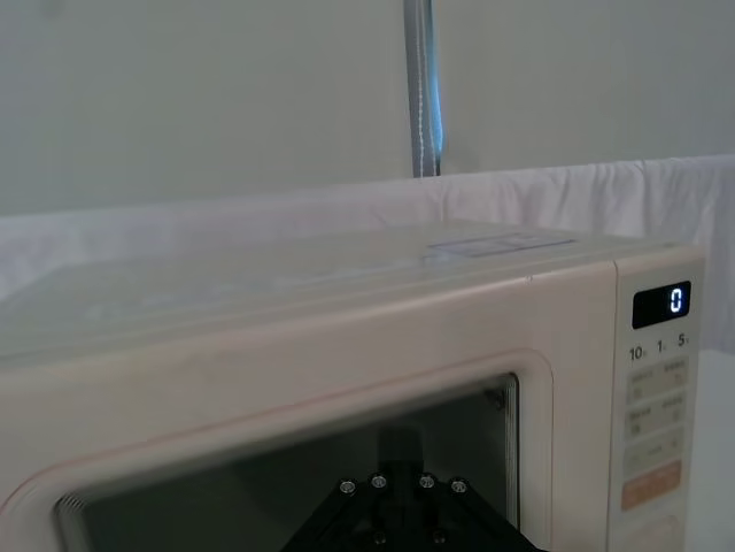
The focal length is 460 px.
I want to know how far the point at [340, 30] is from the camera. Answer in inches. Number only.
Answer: 31
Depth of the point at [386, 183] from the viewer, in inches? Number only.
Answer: 23
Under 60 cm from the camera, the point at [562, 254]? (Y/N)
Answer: Y.
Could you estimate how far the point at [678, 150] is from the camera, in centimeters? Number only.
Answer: 105
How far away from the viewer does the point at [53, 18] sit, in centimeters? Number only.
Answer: 65
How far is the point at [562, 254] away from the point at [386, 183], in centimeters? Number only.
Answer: 33
